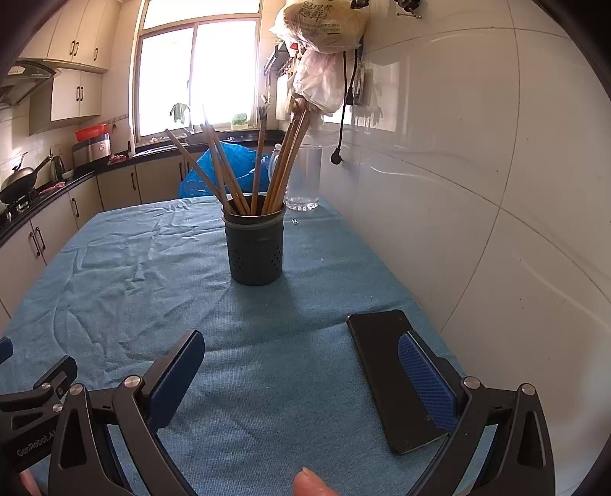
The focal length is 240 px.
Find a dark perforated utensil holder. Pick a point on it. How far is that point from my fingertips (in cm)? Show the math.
Where the fingertips would meet: pixel (303, 329), depth ≈ 12.9 cm
Dark perforated utensil holder: pixel (253, 238), depth ≈ 26.7 cm
Ahead = object depth − fingertip depth = 26.7 − 12.9 = 13.8 cm
Right of the fingertips ≈ -5.6 cm
Down from the fingertips ≈ -6.6 cm
Distance = √(ahead² + right² + down²) = √(13.8² + (-5.6)² + (-6.6)²) = 16.3 cm
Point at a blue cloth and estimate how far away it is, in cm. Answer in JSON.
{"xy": [278, 396], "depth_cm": 18.2}
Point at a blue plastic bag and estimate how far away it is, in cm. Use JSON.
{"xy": [240, 157], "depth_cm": 81.2}
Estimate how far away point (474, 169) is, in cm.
26.8
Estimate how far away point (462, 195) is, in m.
0.30
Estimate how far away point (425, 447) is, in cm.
13.4
